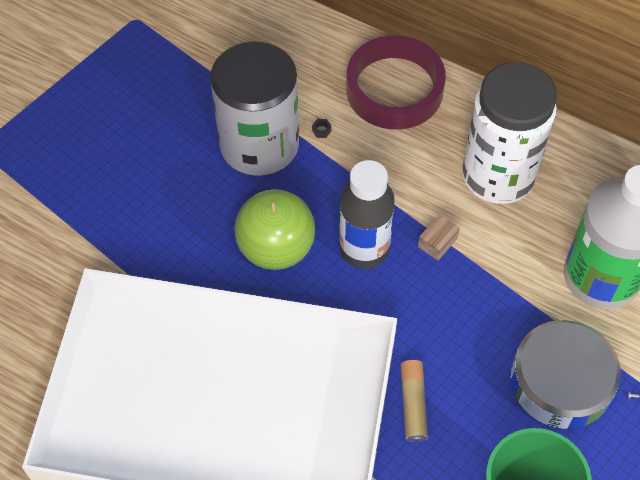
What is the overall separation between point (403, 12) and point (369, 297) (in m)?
0.68

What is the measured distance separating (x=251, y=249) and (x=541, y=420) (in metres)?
0.28

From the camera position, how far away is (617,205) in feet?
2.95

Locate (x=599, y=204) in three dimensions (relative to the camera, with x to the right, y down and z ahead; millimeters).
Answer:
(221, -28, 915)

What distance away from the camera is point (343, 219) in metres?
0.97

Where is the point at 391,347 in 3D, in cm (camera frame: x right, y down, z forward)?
(5.8, 8.7, 93.9)

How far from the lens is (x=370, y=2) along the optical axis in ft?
5.24

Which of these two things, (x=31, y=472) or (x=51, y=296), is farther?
(x=51, y=296)

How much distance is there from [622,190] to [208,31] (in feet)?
1.52

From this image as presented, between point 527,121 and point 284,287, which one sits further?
point 284,287

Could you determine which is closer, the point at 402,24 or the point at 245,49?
the point at 245,49

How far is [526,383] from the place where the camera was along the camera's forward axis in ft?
3.04

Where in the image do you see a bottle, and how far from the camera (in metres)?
(366, 216), 0.944 metres

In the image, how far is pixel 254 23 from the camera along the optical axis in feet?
3.79

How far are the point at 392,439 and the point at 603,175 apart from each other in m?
0.33

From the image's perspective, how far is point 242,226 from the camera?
97.9cm

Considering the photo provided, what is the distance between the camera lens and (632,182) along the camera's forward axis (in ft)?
2.89

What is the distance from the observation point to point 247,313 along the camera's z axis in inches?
38.97
